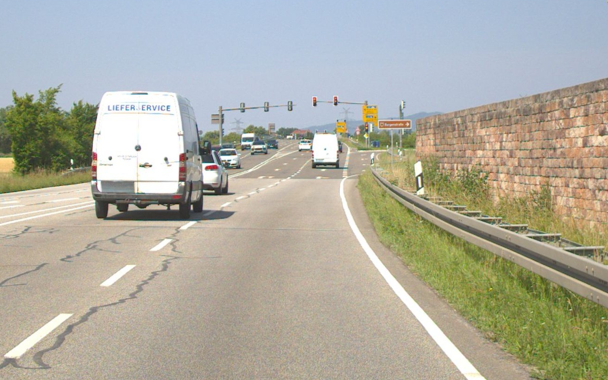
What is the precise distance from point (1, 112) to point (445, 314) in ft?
213

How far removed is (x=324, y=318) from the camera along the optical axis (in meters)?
14.6

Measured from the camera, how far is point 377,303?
52.2 feet

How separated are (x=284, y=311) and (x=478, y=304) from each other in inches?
72.6

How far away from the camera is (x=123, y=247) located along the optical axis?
78.7ft

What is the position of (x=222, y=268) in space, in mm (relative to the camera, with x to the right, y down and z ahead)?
(-1027, 981, 20145)

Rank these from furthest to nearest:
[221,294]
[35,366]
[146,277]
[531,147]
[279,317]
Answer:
[531,147] > [146,277] > [221,294] > [279,317] > [35,366]

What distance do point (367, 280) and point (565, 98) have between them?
28.6 feet

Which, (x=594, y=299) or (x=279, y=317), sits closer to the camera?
(x=594, y=299)

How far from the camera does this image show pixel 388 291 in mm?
17357

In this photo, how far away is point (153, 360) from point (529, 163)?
746 inches

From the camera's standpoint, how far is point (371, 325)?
1395 centimetres

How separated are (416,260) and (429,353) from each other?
9.91 meters

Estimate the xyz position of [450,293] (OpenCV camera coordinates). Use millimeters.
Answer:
(1566, 1099, 17158)

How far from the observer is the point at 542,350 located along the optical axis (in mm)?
11891

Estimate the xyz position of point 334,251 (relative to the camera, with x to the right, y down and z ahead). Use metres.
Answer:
(0.45, 0.91, 23.82)

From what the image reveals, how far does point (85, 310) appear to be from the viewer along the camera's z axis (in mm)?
14848

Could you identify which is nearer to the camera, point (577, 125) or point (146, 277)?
point (146, 277)

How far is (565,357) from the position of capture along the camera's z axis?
1142 centimetres

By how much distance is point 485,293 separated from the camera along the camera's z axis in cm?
1641

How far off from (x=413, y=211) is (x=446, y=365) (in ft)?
62.5

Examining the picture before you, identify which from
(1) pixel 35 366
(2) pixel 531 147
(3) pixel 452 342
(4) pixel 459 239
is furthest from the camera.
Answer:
(2) pixel 531 147

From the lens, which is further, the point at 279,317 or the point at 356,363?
the point at 279,317
